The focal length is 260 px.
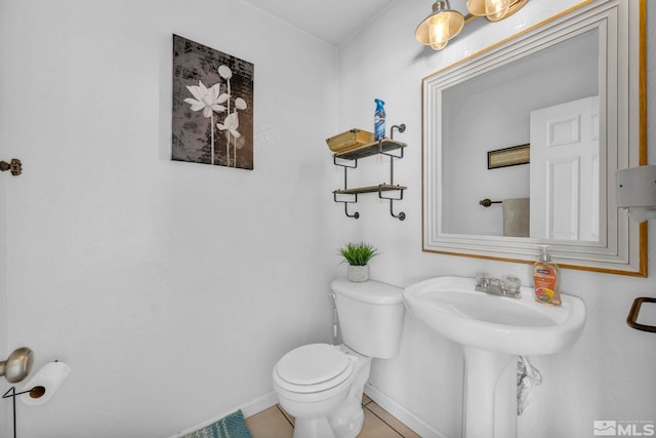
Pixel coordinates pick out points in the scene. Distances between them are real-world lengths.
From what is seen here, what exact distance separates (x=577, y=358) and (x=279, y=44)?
2.04 m

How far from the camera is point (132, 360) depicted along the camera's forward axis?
118 cm

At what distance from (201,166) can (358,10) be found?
1.27m

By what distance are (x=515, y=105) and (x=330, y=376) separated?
1357mm

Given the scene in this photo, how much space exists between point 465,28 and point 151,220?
1.66 metres

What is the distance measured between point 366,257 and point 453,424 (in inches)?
34.2

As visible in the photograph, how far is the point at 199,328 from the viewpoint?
1.34m

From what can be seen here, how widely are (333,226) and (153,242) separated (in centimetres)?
105

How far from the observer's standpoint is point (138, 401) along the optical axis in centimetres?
119

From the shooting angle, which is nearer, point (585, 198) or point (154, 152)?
point (585, 198)

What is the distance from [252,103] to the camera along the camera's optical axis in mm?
1474

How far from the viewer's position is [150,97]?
121 cm

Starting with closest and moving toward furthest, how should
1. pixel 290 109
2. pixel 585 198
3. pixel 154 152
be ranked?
pixel 585 198 < pixel 154 152 < pixel 290 109

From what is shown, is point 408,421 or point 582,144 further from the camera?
point 408,421

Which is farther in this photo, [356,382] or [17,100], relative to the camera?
[356,382]

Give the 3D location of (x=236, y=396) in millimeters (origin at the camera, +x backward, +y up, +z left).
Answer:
(-1451, -981, 507)

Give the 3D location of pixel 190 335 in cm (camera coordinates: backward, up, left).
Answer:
(-132, -59, 69)

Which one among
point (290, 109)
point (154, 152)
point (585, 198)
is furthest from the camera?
point (290, 109)

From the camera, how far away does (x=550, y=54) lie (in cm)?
95

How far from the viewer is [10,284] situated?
3.14 ft

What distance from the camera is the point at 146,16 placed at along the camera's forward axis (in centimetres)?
120

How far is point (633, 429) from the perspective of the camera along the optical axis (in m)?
0.79

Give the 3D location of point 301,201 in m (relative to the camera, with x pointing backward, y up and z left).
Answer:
(-1.67, 0.11, 0.17)
